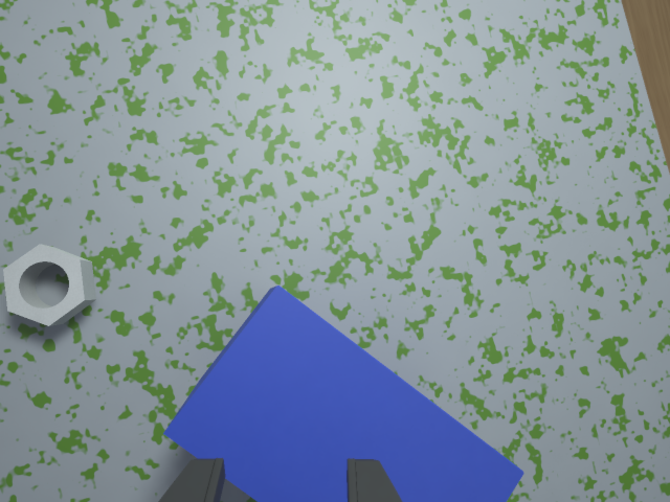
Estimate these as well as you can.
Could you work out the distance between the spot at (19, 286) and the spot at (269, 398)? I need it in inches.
~5.5 in
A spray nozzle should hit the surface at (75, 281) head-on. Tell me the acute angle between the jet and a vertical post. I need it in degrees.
~0°
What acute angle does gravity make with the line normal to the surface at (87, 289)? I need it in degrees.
~88°
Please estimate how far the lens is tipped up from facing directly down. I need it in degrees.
~10°
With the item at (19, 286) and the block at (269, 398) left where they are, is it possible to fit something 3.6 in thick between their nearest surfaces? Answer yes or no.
no
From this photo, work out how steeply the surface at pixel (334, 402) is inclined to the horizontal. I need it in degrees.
~0°
